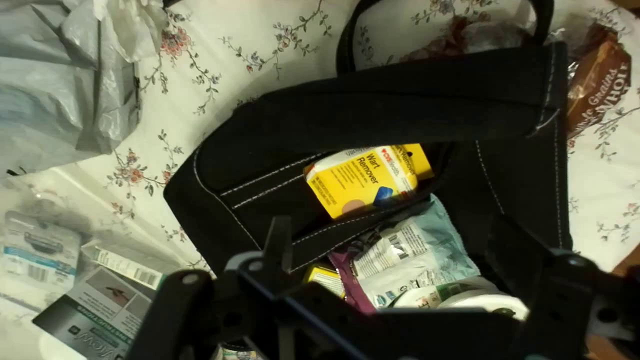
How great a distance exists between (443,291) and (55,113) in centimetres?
42.4

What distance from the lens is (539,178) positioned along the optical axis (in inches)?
14.86

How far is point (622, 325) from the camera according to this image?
0.370ft

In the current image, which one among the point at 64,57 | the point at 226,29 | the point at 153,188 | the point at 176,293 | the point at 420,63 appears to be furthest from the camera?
the point at 153,188

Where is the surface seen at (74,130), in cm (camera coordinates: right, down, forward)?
(-24.7, -5.2, 36.6)

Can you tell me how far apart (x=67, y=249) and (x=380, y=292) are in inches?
16.74

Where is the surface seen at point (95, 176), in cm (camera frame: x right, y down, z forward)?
(-30.5, -0.8, 49.2)

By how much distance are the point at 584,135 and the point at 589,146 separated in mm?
14

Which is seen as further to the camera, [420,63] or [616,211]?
[616,211]

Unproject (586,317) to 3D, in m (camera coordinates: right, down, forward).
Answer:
(0.061, 0.031, 0.085)

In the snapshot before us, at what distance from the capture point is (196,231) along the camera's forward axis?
1.235ft

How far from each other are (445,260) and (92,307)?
350 mm

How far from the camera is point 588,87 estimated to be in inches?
12.63

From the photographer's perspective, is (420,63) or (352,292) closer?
(420,63)

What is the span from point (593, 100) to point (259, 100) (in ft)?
0.973

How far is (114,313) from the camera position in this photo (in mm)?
381

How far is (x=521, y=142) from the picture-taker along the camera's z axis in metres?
0.367

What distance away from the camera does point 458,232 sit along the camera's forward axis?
1.245 ft

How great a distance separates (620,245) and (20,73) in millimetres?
656

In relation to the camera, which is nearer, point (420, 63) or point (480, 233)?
point (420, 63)

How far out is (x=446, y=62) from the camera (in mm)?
271

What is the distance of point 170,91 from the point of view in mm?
439

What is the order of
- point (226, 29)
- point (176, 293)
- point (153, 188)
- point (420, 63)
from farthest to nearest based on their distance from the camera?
point (153, 188) > point (226, 29) > point (420, 63) > point (176, 293)
